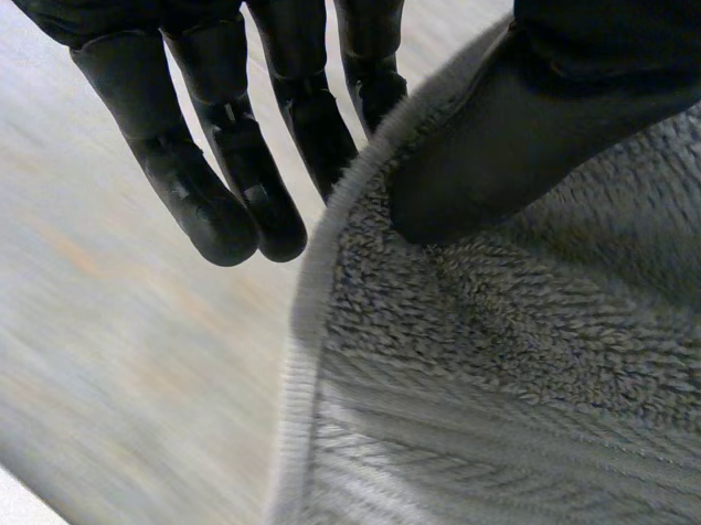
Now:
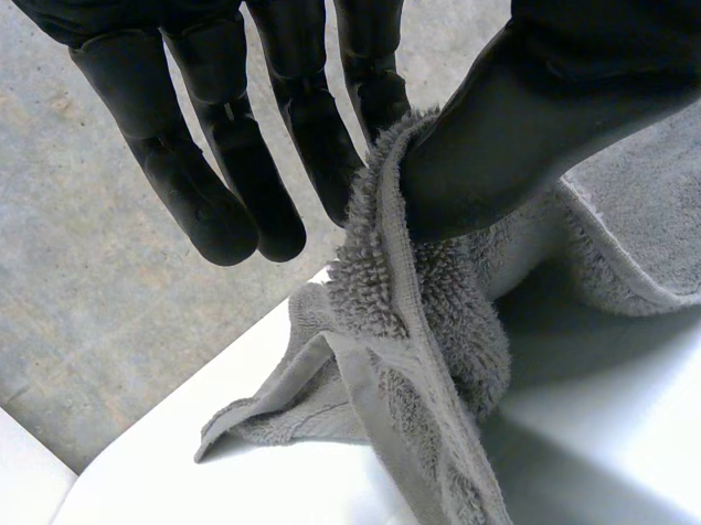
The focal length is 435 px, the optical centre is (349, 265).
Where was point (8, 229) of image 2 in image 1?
[214, 444]
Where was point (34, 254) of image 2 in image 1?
[244, 466]
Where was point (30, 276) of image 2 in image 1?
[244, 494]
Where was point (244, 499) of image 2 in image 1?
out of view
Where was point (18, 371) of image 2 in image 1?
out of view
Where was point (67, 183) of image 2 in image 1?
[263, 376]
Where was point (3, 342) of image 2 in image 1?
out of view
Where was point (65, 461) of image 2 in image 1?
out of view
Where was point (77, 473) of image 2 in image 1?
out of view
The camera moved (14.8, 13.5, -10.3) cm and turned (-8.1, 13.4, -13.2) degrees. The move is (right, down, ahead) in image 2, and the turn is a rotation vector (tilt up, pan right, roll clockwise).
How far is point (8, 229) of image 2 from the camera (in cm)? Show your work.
In image 1: (214, 444)
Lens distortion: small
Without the rotation = (214, 444) rotated by (8.1, -13.4, 13.2) degrees = (66, 343)
Disparity in y = 343 − 229 = 114 px
Pixels from centre = 343 − 265 = 78 px
Depth = (focal length × move down − pixels from centre × move ahead) / disparity = (435 × 13.5 − 78 × (-10.3)) / 114 = (5872.5 − (-803.4)) / 114 = 6675.9 / 114 = 58.6 cm
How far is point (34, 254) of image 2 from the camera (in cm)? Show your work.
In image 1: (244, 466)
Lens distortion: small
Without the rotation = (244, 466) rotated by (8.1, -13.4, 13.2) degrees = (97, 370)
Disparity in y = 370 − 254 = 116 px
Pixels from centre = 370 − 265 = 105 px
Depth = (focal length × move down − pixels from centre × move ahead) / disparity = (435 × 13.5 − 105 × (-10.3)) / 116 = (5872.5 − (-1081.5)) / 116 = 6954 / 116 = 59.9 cm
